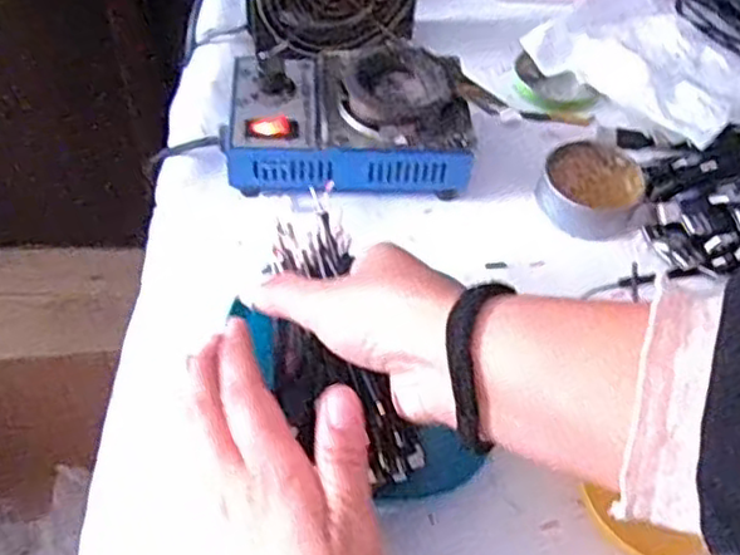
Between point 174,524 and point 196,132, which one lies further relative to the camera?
point 196,132

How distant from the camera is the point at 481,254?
0.497 m

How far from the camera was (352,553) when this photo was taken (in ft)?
1.013

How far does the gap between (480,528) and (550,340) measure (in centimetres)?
14.8

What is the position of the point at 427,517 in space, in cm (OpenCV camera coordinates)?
(2.8, 11.6, 38.8)

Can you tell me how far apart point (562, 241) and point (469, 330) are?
23.0 cm

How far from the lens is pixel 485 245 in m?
0.503

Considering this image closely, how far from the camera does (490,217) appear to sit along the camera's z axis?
517 millimetres

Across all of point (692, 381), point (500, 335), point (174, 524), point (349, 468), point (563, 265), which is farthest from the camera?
point (563, 265)

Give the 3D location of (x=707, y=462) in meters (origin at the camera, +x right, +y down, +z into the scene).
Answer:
(0.100, 0.055, 0.237)

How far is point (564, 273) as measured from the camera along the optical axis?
0.490 meters

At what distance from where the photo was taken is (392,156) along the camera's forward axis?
0.494 m

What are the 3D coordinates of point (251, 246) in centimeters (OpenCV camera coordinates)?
(-7.1, -1.9, 49.0)

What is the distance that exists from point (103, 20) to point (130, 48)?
0.037m

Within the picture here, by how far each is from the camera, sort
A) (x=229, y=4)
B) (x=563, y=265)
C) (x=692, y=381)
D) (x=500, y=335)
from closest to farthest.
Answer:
1. (x=692, y=381)
2. (x=500, y=335)
3. (x=563, y=265)
4. (x=229, y=4)

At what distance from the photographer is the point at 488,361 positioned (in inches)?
11.47

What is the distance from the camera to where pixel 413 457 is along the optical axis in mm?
394

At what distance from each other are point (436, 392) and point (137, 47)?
2.097 ft

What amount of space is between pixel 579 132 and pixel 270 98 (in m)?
0.221

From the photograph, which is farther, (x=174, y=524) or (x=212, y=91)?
(x=212, y=91)

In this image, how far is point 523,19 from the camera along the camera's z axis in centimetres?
65.1

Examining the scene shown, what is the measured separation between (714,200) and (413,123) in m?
0.197

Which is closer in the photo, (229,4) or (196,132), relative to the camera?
(196,132)
